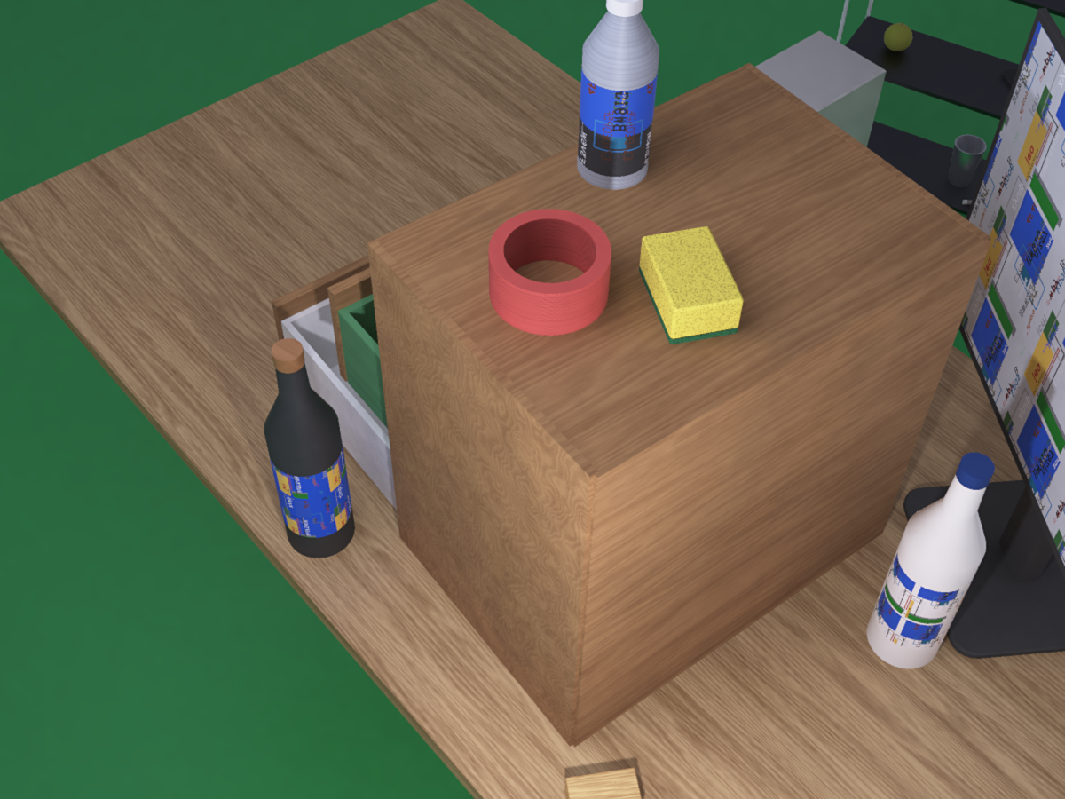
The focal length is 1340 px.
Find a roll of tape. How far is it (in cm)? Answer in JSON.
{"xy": [550, 245], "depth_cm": 113.8}
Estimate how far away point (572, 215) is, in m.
1.118
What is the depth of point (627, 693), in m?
1.339
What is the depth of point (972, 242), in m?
1.173
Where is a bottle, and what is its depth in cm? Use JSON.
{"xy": [307, 460], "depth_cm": 135.1}
